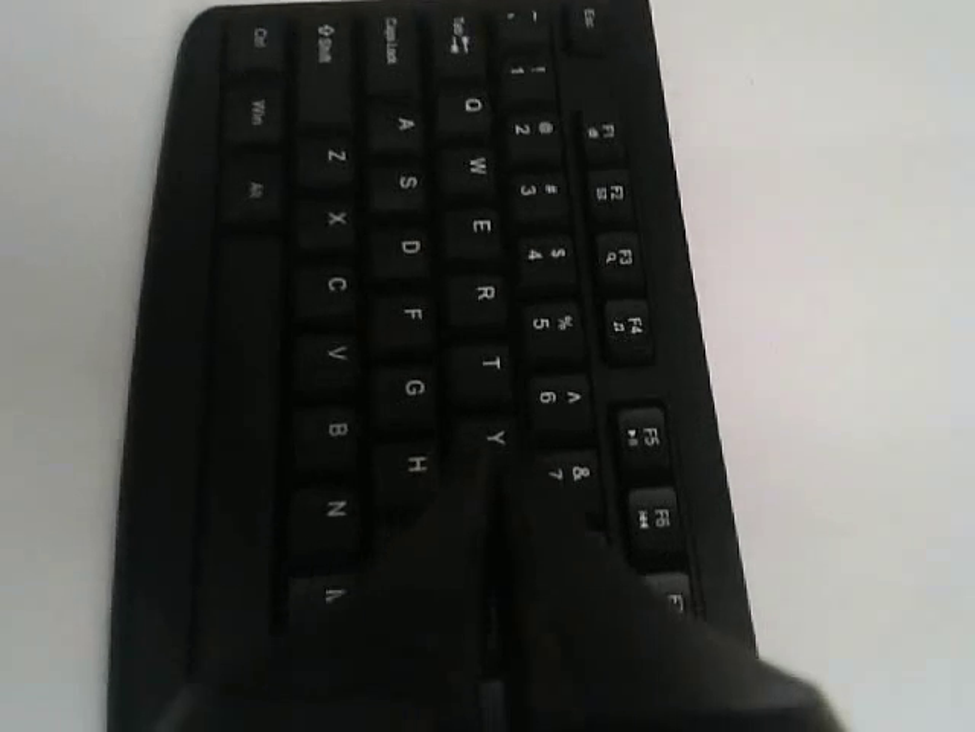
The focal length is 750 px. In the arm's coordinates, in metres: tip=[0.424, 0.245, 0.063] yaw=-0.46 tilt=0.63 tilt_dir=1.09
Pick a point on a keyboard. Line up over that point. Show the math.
Keyboard: at (418, 263)
Spot straight below the gripper: (483, 547)
Offset right in the picture ≈ -0.018 m
Offset up in the picture ≈ 0.069 m
Picture right, in the arm's axes = (cos(yaw), sin(yaw)) = (cos(-0.46), sin(-0.46)) = (0.896, -0.444)
Picture up, in the arm's axes = (-sin(yaw), cos(yaw)) = (0.444, 0.896)
Move = offset right × picture right + offset up × picture up = -0.018 × (0.896, -0.444) + 0.069 × (0.444, 0.896) = (0.015, 0.070) m
Goal = tip + move = (0.424, 0.245) + (0.015, 0.070) = (0.439, 0.315) m
Distance to move = √(0.015² + 0.070²) = 0.072 m
Lined up to begin with (within 0.02 m)? 0.072 ≥ 0.02, so no
